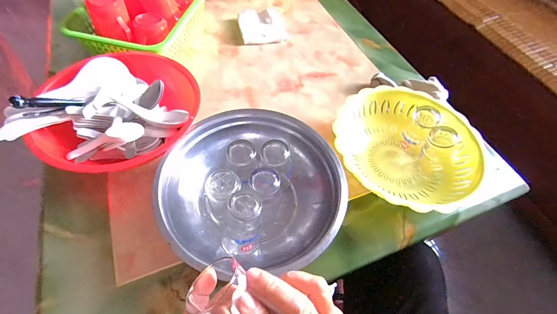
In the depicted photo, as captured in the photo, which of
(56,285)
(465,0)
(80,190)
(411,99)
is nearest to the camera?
(56,285)

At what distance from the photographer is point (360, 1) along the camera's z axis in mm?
1370

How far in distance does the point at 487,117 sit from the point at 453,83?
181 millimetres

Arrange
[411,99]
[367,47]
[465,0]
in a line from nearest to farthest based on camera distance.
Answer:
[411,99] < [367,47] < [465,0]

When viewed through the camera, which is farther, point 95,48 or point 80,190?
point 95,48

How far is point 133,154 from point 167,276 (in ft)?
0.60

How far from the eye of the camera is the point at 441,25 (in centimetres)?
102.1

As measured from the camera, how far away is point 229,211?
440 mm

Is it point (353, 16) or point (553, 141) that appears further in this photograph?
point (553, 141)

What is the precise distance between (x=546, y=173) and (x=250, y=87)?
108.6cm

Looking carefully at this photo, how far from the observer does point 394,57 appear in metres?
0.68

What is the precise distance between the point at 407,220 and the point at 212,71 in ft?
1.59

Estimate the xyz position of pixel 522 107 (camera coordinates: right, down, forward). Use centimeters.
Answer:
(78.4, -16.0, 90.3)

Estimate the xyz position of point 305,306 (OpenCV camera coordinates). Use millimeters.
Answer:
(20, 113, 212)

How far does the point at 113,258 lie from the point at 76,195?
0.12 m

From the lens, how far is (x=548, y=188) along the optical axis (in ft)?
3.25

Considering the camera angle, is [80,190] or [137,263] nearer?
[137,263]

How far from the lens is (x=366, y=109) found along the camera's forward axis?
531 millimetres

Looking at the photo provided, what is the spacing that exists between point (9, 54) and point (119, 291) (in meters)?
1.91

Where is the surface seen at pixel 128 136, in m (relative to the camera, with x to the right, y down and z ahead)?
(-0.227, -0.032, 0.425)

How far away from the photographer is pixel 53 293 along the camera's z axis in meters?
0.36

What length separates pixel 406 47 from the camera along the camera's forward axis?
4.057ft

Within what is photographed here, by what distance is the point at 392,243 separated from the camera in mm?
433
